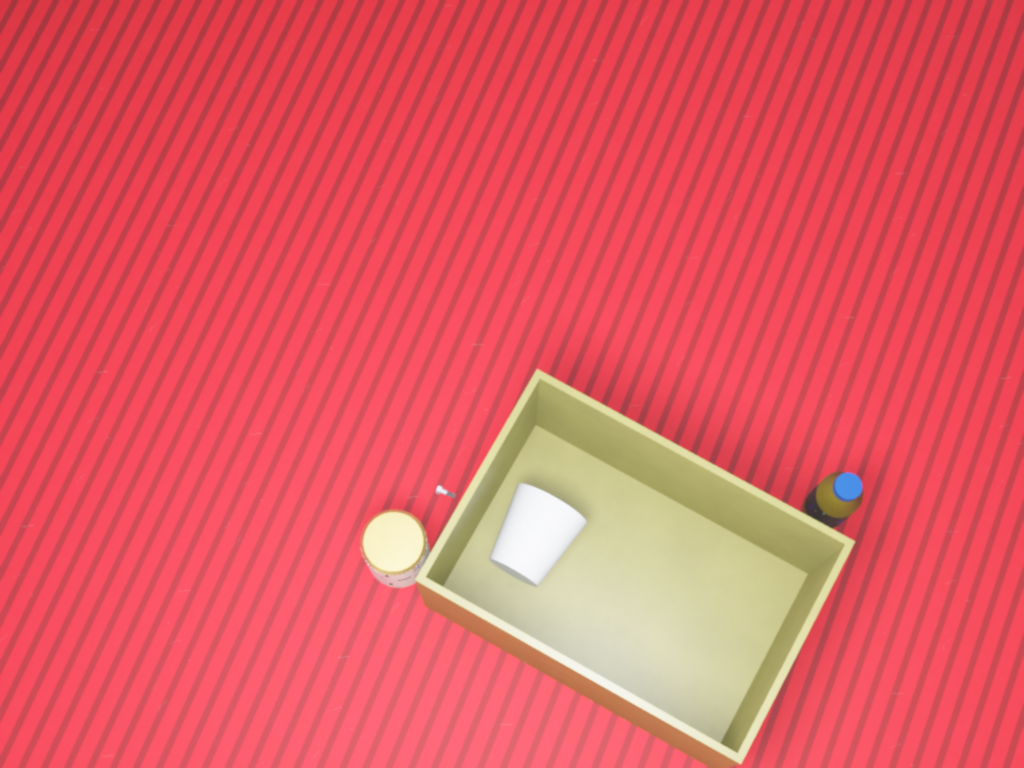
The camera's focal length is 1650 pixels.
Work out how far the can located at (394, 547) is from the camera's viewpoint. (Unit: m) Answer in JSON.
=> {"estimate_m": 1.83}
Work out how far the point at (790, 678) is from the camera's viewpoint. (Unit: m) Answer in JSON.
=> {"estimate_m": 1.91}
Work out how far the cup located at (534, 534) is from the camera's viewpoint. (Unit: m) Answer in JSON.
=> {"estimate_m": 1.86}
